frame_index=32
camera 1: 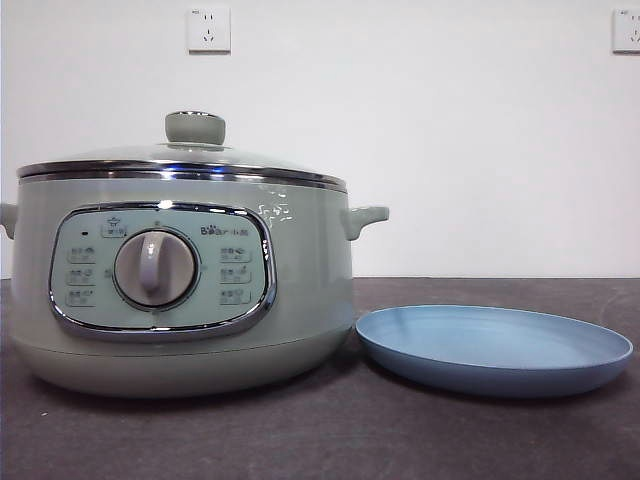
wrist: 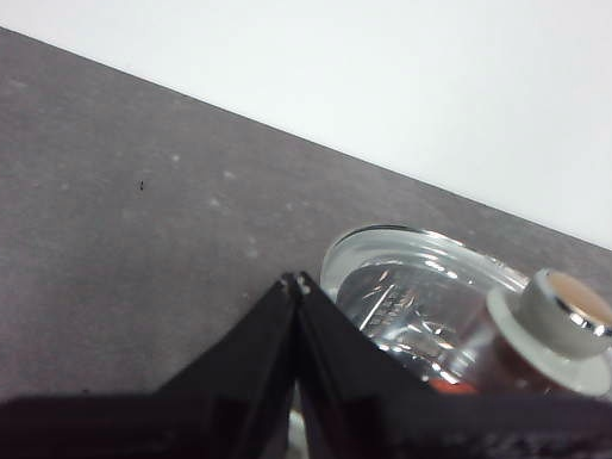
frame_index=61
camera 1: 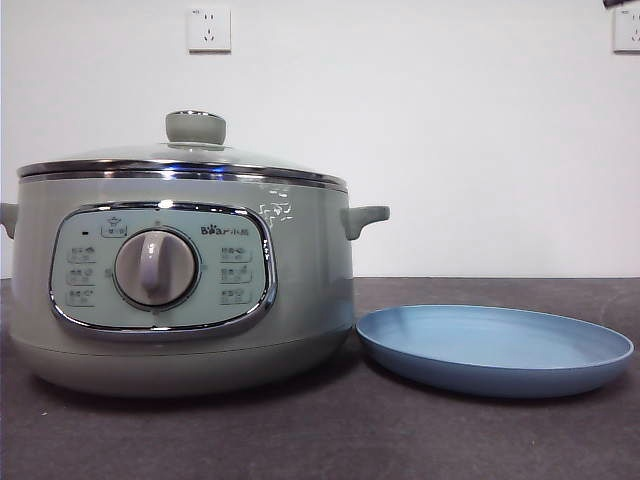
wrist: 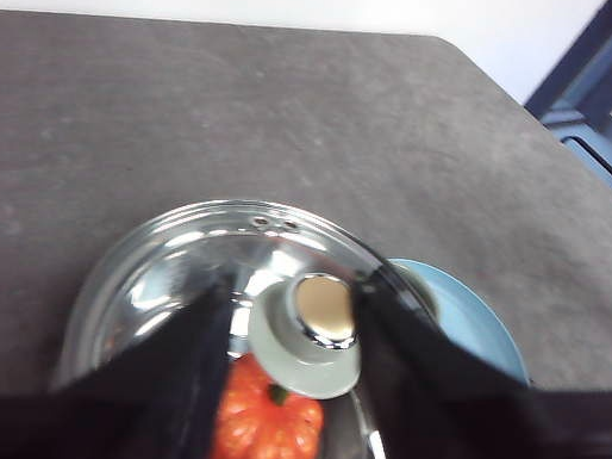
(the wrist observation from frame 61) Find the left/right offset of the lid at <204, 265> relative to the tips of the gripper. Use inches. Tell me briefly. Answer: It comes to 2.6 inches left.
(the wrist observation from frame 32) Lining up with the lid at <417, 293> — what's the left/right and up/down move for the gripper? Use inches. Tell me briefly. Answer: 3.5 inches right and 5.6 inches down to line up with the lid at <417, 293>.
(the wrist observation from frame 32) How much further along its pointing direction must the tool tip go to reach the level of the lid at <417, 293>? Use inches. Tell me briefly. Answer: The lid at <417, 293>: 8.8 inches.
